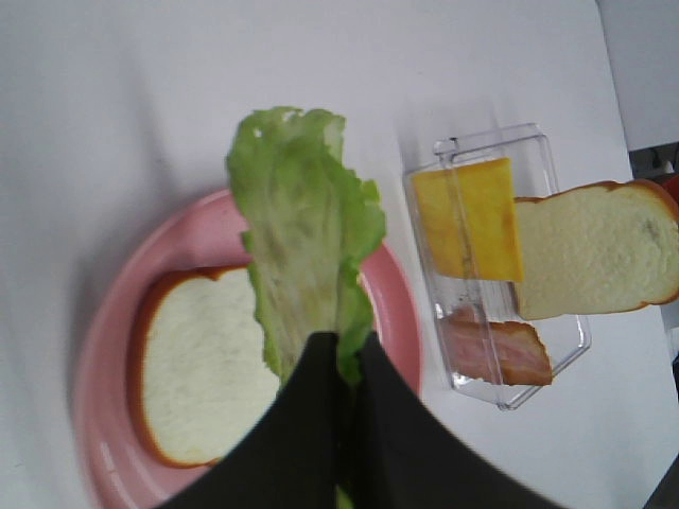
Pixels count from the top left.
(1) Ranking point (42, 278) and point (302, 413) by distance from the camera, which comes out farther?
Solution: Point (42, 278)
(2) Give me the depth of point (503, 97).
Solution: 50 cm
(3) I want the one farther from the camera, point (194, 217) or point (468, 487).
Solution: Point (194, 217)
(4) Camera distance of point (57, 106)?
Solution: 25 cm
(5) How long would a straight line from point (503, 97) to point (57, 106) be?
Solution: 39 cm
(6) Quick one: depth of point (352, 345)?
Solution: 11 cm
(7) Can you measure point (302, 413) to point (468, 487)?
Solution: 3 cm
(8) Quick check: how far is point (42, 278) from point (352, 345)?
Solution: 19 cm
